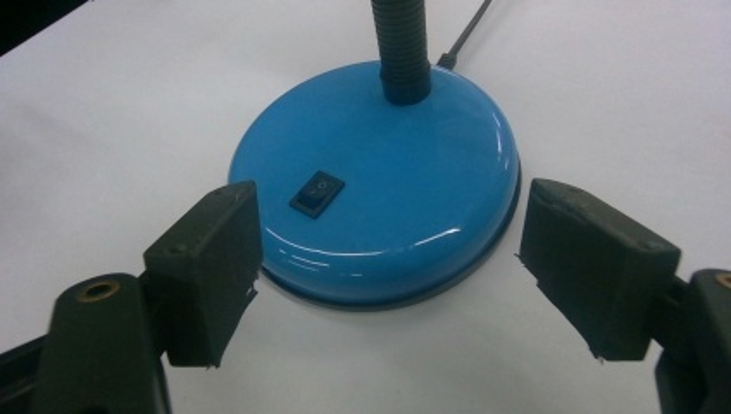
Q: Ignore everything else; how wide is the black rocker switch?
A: 2.0 cm
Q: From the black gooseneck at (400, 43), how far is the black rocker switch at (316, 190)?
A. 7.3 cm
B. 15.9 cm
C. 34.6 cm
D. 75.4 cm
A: A
